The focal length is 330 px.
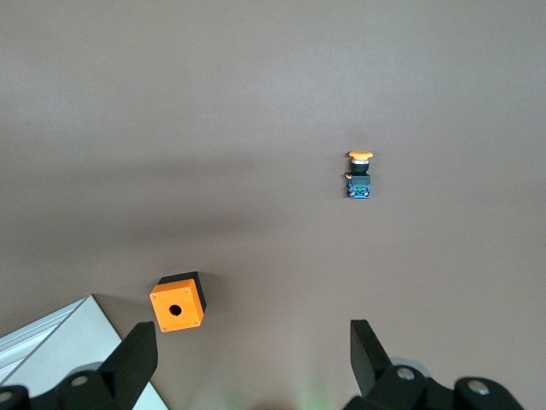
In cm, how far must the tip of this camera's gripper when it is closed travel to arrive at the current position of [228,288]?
48.2

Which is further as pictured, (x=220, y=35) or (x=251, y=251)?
(x=251, y=251)

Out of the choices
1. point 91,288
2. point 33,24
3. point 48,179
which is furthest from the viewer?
point 91,288

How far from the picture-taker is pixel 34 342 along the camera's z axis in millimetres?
521

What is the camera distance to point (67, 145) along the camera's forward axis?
1.832 feet

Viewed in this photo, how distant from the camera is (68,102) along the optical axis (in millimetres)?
540

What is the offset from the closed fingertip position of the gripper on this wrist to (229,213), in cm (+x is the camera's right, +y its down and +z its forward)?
(-7.1, -4.8, 42.8)

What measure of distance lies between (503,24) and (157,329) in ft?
2.65

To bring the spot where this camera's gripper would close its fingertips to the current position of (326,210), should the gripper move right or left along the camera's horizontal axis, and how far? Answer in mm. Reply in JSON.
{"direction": "right", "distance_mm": 103}

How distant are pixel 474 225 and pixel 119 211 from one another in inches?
25.47

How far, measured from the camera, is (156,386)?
2.255 ft

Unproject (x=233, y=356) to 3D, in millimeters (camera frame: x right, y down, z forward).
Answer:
(-85, 306, 670)

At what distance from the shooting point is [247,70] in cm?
53.1

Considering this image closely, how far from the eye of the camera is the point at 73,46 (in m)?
0.52

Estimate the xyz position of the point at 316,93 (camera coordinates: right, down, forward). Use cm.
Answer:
(6.9, -18.5, 54.1)

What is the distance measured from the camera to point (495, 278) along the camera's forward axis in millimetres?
629

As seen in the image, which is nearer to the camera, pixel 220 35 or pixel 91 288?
pixel 220 35

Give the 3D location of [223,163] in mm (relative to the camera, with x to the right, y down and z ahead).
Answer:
(-89, -74, 569)

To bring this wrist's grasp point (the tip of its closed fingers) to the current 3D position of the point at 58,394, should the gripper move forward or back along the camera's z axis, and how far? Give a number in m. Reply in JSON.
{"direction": "back", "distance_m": 0.063}

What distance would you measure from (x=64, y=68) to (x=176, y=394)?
655 mm

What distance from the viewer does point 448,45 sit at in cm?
52.3

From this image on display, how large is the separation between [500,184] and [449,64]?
0.23 meters

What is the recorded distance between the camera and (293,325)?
0.65 meters

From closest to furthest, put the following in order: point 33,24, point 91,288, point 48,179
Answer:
point 33,24, point 48,179, point 91,288

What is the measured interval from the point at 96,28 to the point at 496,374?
994 mm

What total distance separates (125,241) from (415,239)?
0.53 m

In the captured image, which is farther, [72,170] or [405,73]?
[72,170]
